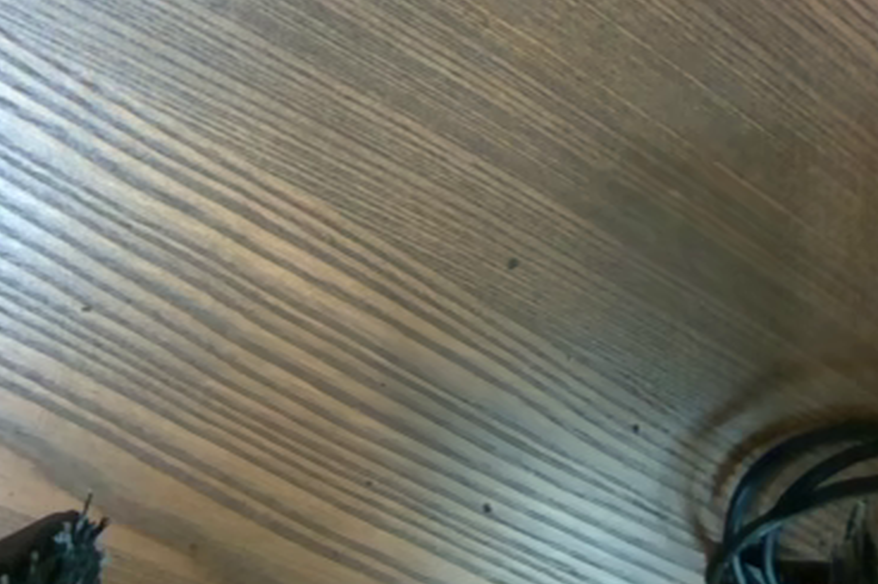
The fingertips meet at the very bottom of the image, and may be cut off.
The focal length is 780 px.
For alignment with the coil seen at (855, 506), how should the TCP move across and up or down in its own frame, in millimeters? right by 144 millimeters and down by 130 millimeters
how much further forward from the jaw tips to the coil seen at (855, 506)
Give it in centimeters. 15.5 centimeters
